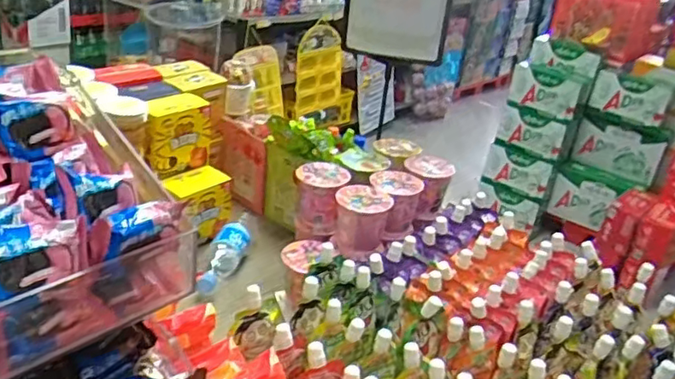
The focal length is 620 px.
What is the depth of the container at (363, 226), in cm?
106.8
